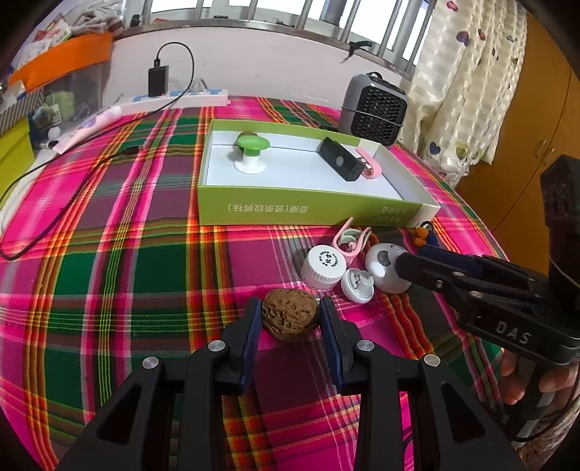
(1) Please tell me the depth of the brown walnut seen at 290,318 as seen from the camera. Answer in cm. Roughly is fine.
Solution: 10cm.
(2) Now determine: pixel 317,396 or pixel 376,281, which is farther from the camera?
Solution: Pixel 376,281.
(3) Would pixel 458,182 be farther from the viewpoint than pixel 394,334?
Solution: Yes.
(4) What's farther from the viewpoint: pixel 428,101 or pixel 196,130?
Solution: Pixel 428,101.
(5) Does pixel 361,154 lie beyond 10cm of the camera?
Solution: Yes.
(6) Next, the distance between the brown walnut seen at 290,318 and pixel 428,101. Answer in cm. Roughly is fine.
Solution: 84cm.
